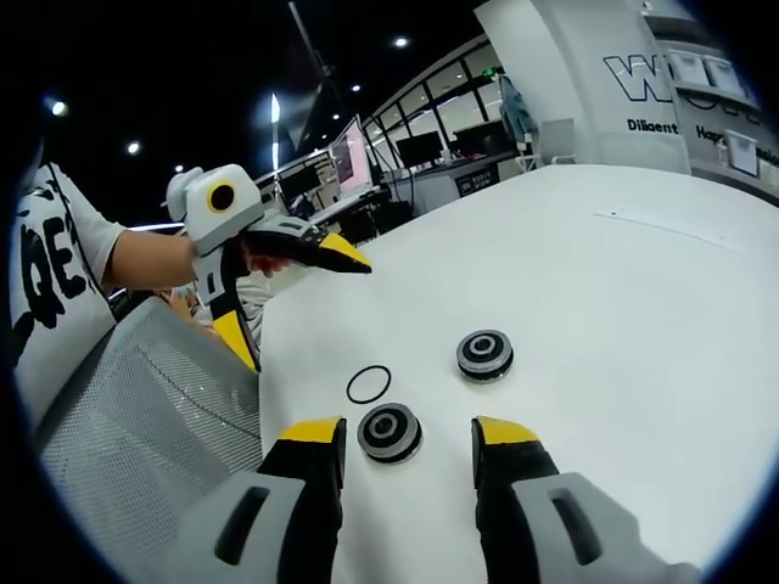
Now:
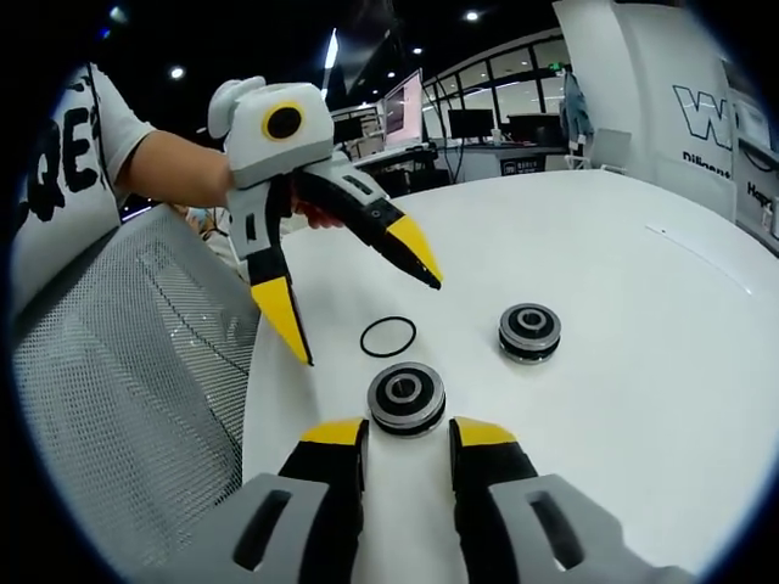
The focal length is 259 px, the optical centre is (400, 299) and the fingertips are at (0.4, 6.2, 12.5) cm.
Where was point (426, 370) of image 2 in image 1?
[400, 408]
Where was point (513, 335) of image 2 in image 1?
[468, 363]
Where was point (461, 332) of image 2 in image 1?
[428, 367]
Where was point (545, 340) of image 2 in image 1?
[498, 359]
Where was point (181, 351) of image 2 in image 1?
[193, 425]
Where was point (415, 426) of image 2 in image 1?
[397, 454]
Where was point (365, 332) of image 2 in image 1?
[350, 384]
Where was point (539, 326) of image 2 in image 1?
[490, 350]
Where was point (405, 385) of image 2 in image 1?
[385, 423]
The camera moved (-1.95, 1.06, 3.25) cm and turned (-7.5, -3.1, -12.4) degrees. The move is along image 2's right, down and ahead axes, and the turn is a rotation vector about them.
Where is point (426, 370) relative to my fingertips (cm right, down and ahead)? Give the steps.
Same point in image 1: (400, 408)
Lens distortion: too large to triangulate
Depth by eye ≈ 13.8 cm
Right of the camera = (x - centre x) · depth / focal length = (426 - 400) · 13.8 / 259 = 1.4 cm
Down from the camera = (y - centre y) · depth / focal length = (370 - 299) · 13.8 / 259 = 3.8 cm
Offset = (right, down, depth) - fingertips = (1.4, 3.8, 13.8) - (0.4, 6.2, 12.5) = (1.0, -2.4, 1.3) cm
Would closing now pinch that exact spot? no
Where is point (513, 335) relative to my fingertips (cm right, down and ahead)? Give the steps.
Same point in image 1: (468, 363)
Lens distortion: too large to triangulate
Depth by eye ≈ 14.7 cm
Right of the camera ≈ 6.9 cm
Down from the camera ≈ 2.2 cm
Offset = (right, down, depth) - fingertips = (6.9, 2.2, 14.7) - (0.4, 6.2, 12.5) = (6.5, -4.0, 2.2) cm
Would closing now pinch that exact spot? no
